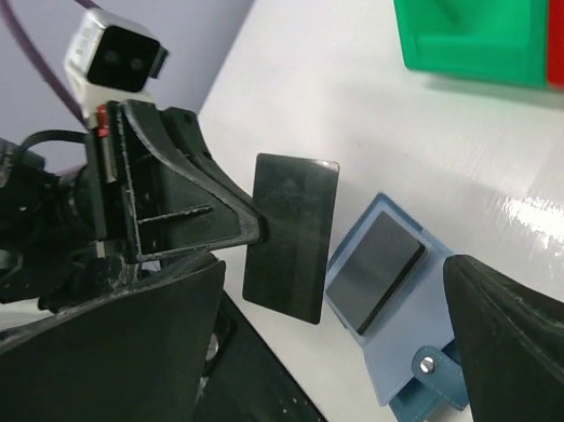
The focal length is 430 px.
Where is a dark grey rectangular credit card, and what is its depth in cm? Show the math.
Location: (294, 191)
Endpoints: (279, 311), (298, 158)
Size in the image = √((298 - 279)² + (311 - 158)²) = 154 px
Physical size ≈ 8.0 cm
Depth = focal length · physical size / size in the image = 430 · 8.0 / 154 = 22.3 cm
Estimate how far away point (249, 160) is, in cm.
51.2
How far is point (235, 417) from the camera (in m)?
0.40
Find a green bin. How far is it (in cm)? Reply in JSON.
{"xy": [472, 22], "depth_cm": 33.9}
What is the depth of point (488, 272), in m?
0.12
